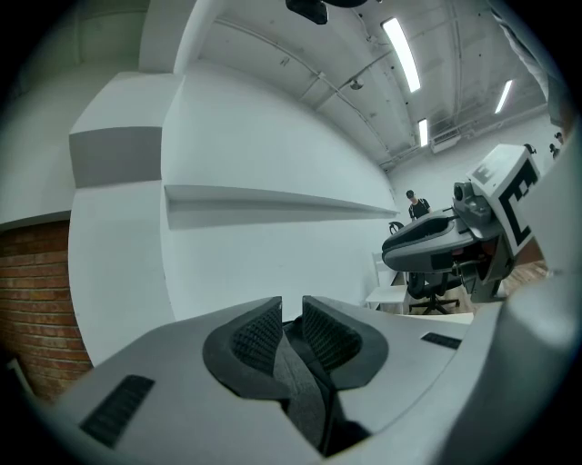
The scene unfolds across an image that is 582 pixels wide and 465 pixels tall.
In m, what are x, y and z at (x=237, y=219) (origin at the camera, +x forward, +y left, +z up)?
(0.836, 0.345, 0.085)

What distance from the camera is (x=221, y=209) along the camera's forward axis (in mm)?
784

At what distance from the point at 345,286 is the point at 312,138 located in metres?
1.697

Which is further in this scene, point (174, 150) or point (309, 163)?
point (309, 163)

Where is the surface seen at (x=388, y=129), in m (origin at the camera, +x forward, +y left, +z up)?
(2.273, -2.173, 2.334)

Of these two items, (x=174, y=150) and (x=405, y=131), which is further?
(x=405, y=131)

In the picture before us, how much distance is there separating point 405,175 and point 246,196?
4498 mm

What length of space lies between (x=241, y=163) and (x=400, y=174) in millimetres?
4480

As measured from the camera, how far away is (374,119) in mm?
2047

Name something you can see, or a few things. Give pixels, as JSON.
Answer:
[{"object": "grey shoulder strap", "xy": [298, 386]}]

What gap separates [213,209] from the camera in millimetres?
753

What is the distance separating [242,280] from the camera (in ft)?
2.498

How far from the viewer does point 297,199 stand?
111.0 cm

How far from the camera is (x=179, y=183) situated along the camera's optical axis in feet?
1.815

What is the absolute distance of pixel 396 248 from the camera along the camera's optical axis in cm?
14.9

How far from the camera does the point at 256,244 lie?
2.881 ft

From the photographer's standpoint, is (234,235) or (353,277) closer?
(234,235)

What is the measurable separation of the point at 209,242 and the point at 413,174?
483.0 centimetres
